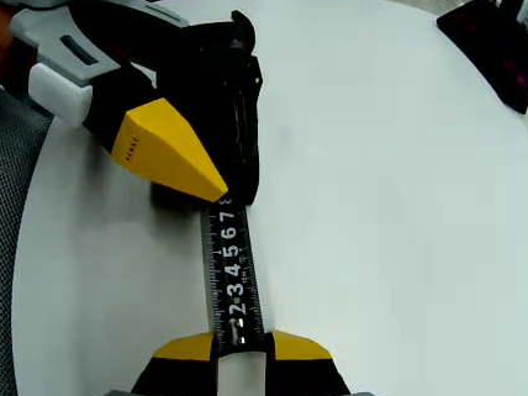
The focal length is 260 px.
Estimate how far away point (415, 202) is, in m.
0.145
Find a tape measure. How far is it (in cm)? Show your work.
Location: (232, 289)
Edges: (206, 280), (254, 273)
Span in the image = √((254 − 206)² + (280 − 273)²) = 49 px
True span ≈ 2.2 cm
Depth = focal length × true span ÷ span in the image = 260 × 2.2 ÷ 49 = 11.7 cm
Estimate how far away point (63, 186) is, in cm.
16.6
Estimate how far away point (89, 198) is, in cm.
16.1
